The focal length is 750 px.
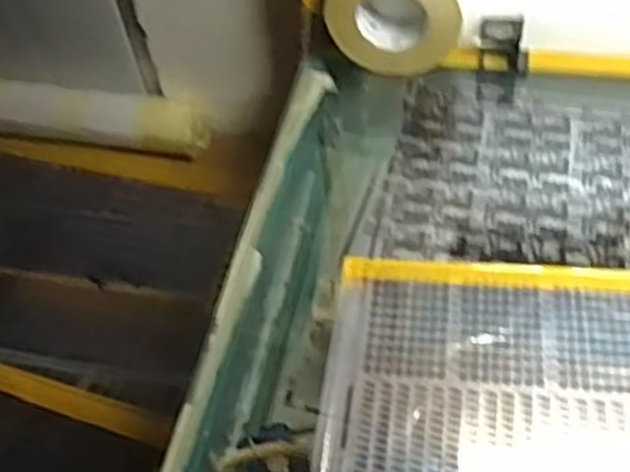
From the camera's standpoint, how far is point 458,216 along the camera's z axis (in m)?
0.718

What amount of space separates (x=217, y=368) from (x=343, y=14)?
41.7 centimetres

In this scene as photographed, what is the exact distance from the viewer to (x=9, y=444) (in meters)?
0.941

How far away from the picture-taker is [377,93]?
91.9 centimetres

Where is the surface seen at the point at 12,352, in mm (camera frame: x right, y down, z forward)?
(-376, 145, 944)

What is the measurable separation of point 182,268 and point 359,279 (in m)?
0.457

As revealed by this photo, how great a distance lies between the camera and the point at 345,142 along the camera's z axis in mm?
1041

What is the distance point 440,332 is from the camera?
0.636 meters

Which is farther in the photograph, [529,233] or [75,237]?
[75,237]

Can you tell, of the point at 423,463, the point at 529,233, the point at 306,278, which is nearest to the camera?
the point at 423,463

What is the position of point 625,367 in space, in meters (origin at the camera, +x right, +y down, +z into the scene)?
(0.248, 0.105, 0.599)

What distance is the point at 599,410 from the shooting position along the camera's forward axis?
57.7 centimetres

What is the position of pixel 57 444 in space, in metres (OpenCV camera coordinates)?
(-0.324, 0.263, 0.956)

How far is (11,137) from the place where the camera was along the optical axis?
3.741 feet

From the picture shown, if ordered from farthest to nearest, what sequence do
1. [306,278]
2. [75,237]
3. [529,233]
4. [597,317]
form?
[75,237] > [306,278] > [529,233] > [597,317]

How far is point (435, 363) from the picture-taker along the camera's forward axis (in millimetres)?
617

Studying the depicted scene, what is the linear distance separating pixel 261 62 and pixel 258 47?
0.087ft

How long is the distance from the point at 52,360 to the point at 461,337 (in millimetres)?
543

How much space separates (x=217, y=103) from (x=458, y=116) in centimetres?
41.7

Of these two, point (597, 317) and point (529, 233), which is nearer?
point (597, 317)

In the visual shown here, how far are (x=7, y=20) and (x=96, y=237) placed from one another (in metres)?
0.403

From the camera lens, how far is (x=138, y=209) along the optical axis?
1.101m

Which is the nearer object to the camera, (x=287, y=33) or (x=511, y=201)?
(x=511, y=201)
